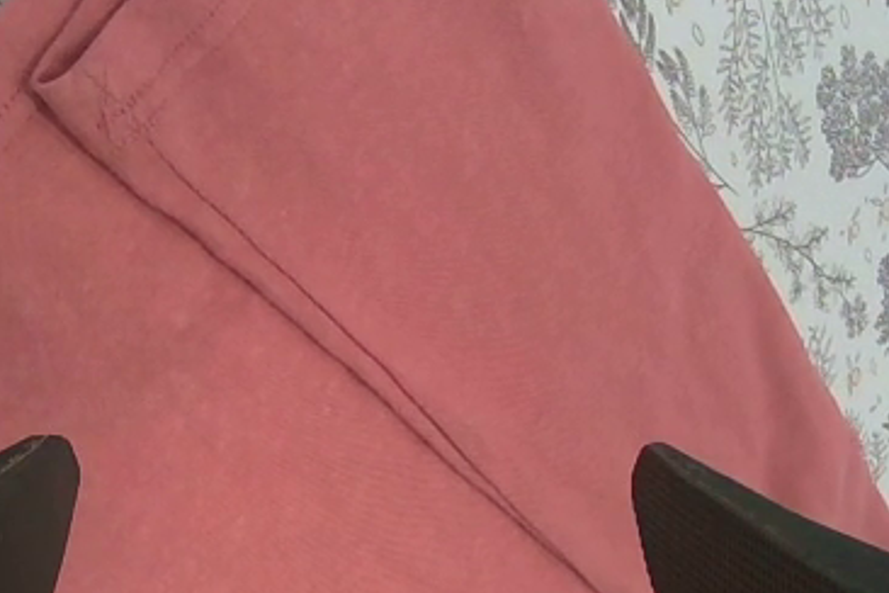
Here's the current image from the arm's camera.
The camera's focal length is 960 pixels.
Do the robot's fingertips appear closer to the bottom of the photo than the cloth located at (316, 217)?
yes
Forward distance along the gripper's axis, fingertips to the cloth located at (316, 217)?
98 mm
